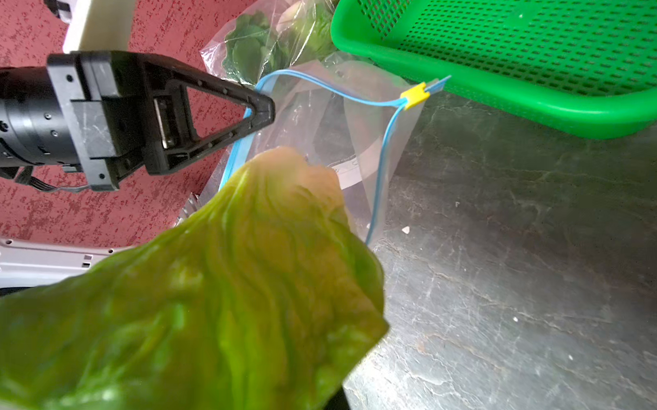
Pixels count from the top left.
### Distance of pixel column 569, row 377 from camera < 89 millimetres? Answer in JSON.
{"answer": false}

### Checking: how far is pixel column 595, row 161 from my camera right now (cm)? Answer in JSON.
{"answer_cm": 25.8}

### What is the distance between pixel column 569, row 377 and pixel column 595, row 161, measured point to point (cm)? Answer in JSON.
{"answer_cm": 16.8}

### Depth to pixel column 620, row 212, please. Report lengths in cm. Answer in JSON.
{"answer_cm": 23.8}

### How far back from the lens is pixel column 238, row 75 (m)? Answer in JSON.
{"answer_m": 0.427}

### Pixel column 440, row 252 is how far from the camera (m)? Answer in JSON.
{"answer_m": 0.303}

